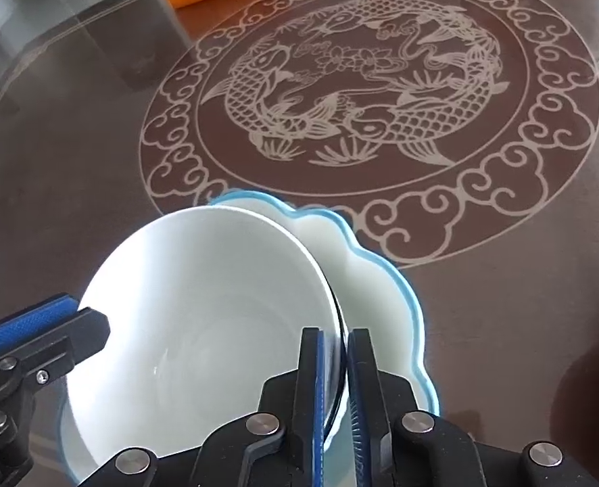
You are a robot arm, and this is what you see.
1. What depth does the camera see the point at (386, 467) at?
71 millimeters
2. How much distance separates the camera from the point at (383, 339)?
149 millimeters
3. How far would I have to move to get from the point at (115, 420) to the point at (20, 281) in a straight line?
238 millimeters
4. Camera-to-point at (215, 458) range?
71 millimeters
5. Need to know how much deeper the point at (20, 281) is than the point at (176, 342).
132 millimeters
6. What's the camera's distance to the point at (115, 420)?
147 millimeters
